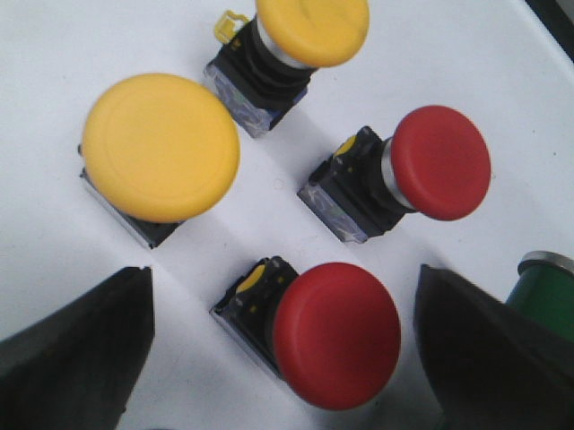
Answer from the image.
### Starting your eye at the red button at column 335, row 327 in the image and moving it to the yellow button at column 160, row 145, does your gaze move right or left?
Left

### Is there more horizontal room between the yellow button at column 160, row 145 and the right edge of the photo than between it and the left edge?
Yes

